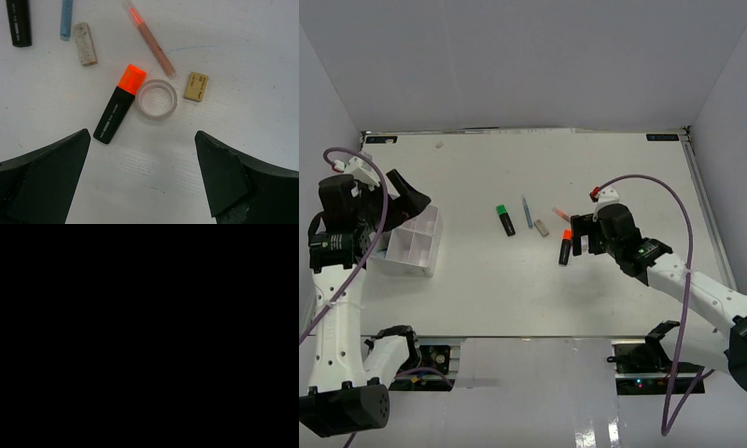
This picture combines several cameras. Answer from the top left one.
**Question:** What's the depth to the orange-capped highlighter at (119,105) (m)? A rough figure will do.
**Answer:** 0.23 m

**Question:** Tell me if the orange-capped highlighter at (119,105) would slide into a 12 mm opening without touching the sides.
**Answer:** no

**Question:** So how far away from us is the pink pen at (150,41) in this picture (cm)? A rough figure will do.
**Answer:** 23 cm

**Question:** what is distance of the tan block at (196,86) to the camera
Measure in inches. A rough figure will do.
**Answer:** 9 in

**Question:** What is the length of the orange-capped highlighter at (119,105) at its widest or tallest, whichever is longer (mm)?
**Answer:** 104 mm

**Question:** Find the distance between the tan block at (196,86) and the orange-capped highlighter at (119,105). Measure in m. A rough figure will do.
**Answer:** 0.10 m

